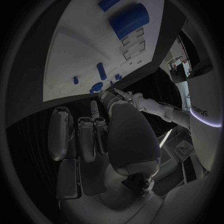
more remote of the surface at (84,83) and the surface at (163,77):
The surface at (163,77)
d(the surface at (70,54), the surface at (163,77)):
165.2 cm
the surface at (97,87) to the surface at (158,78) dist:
140.0 cm
